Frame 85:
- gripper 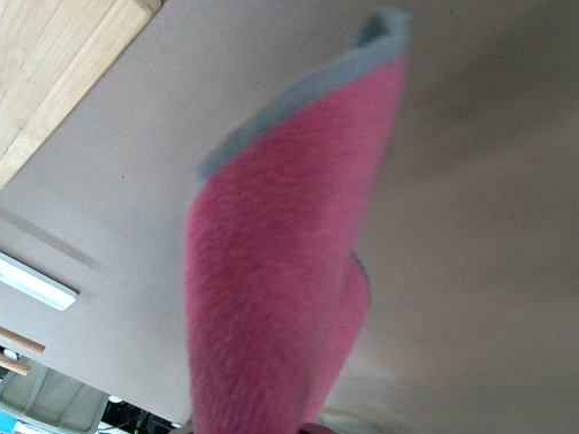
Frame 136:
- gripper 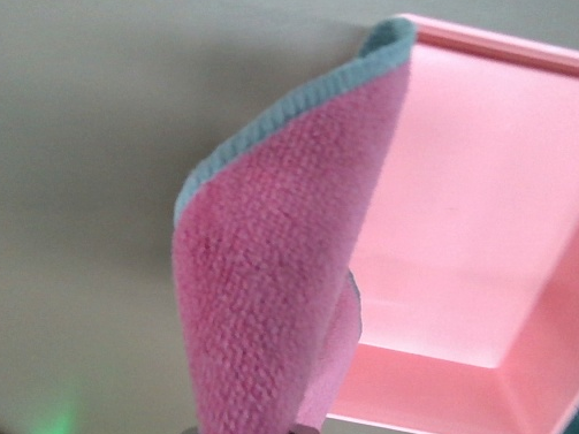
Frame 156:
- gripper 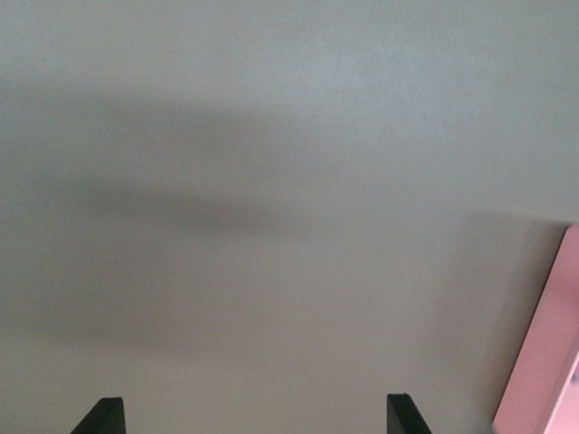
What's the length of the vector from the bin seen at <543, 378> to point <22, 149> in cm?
64.9
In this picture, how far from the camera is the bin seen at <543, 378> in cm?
50.4
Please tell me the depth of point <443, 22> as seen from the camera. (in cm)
46.9
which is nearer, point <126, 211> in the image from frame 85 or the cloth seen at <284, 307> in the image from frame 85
cloth seen at <284, 307> in the image from frame 85
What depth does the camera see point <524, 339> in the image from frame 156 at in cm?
56.4
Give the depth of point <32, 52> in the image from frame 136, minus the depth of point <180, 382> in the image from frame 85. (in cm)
-63.0
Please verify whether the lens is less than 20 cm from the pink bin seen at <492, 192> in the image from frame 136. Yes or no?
no
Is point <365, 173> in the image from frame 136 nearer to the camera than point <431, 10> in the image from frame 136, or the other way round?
point <365, 173> in the image from frame 136
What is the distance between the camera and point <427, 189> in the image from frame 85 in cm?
33.1
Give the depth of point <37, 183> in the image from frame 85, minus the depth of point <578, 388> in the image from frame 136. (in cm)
11.6
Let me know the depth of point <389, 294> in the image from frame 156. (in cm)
54.6
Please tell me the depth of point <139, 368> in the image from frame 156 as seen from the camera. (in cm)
56.9
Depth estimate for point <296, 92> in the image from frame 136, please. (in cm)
14.3
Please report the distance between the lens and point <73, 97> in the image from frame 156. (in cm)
48.4
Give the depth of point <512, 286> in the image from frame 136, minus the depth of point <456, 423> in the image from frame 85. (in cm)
-28.9
